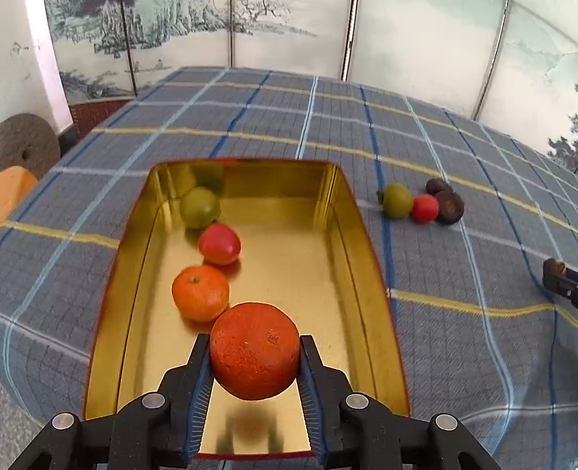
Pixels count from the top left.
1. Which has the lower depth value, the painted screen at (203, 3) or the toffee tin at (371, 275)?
the toffee tin
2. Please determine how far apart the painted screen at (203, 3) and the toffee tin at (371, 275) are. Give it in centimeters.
125.7 centimeters
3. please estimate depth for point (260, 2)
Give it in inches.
34.5 inches
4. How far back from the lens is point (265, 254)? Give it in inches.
10.3 inches
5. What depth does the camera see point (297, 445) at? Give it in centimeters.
15.8 centimeters
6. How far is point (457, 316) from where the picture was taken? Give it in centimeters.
23.7 centimeters
